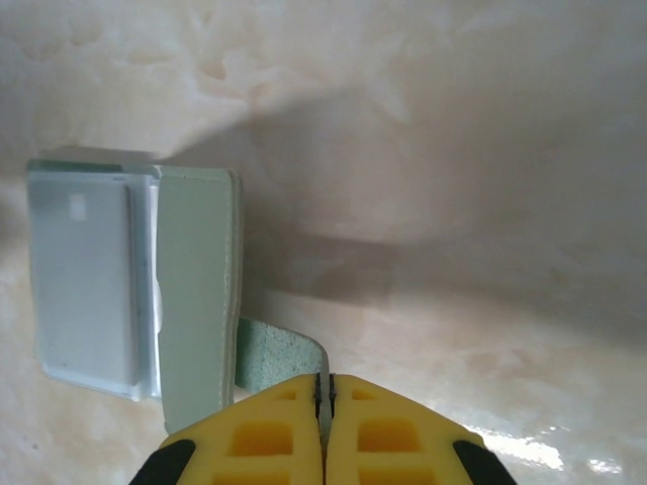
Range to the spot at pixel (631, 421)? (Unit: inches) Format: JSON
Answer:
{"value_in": 4.2}
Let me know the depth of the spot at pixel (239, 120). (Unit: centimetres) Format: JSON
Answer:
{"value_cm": 14.5}
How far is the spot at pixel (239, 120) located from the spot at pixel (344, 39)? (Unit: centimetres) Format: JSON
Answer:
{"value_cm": 4.7}
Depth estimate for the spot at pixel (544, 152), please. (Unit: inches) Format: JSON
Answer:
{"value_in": 4.2}
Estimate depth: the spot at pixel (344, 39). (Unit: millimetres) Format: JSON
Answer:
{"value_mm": 125}
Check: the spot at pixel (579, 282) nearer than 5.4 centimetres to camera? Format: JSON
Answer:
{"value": false}
